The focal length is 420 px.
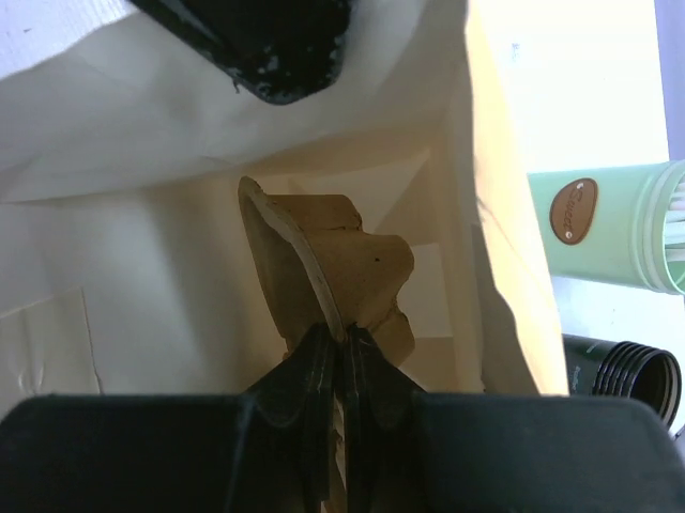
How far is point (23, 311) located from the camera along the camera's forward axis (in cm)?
21.5

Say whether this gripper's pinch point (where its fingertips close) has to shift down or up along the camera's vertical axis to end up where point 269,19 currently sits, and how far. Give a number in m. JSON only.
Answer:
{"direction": "up", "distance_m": 0.044}

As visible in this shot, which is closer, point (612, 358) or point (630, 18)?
point (612, 358)

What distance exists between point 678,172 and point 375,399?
33.6cm

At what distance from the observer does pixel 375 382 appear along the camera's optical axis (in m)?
0.09

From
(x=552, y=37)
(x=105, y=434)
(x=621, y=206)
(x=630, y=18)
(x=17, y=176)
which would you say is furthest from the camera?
(x=630, y=18)

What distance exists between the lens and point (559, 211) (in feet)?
1.18

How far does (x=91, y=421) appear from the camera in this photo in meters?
0.03

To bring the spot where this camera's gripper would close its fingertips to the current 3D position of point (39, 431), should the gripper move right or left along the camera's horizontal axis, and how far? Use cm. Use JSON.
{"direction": "left", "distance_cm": 1.9}

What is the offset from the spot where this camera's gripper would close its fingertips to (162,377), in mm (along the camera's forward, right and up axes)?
(86, -97, -50)

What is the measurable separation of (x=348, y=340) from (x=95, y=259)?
175mm

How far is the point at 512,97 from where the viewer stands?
0.42m

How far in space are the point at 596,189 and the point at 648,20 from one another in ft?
1.10

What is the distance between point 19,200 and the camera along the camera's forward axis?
0.21 m

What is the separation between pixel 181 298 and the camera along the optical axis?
242 mm

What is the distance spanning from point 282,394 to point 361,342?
38mm

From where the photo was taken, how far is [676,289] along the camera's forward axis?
0.30m

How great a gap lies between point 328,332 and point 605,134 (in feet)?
1.70

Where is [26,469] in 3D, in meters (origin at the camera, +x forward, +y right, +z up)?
(0.029, -0.022, -0.015)

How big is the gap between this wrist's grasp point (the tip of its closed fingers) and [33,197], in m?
0.18

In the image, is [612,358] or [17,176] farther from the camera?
[612,358]

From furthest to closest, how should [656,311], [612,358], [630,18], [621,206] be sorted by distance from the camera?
[656,311]
[630,18]
[612,358]
[621,206]

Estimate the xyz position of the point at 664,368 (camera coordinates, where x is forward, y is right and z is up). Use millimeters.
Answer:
(392, 305, -107)

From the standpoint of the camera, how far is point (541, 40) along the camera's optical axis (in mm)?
430

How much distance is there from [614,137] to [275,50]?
0.58 m

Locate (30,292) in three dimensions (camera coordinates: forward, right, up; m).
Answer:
(0.217, -0.161, -0.019)

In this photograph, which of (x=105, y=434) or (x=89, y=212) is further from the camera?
(x=89, y=212)
